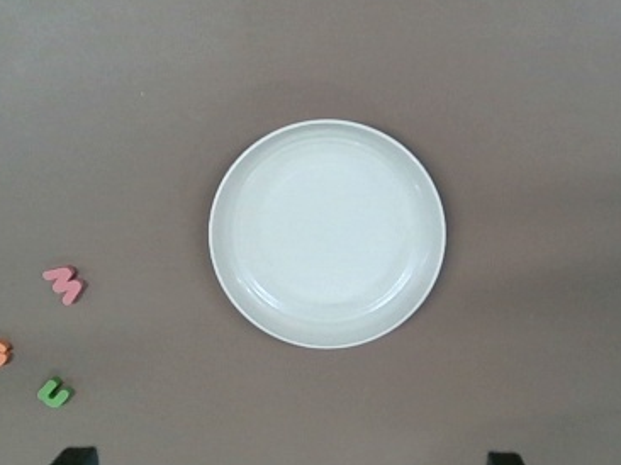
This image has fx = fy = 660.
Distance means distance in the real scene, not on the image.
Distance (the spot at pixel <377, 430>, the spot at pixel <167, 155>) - 319mm
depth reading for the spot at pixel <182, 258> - 589mm
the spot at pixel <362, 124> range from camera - 555mm
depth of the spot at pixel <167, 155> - 567mm
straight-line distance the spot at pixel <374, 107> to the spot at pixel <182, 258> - 214mm
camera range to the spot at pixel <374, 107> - 549mm
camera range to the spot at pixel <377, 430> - 620mm
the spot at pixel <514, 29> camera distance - 528mm
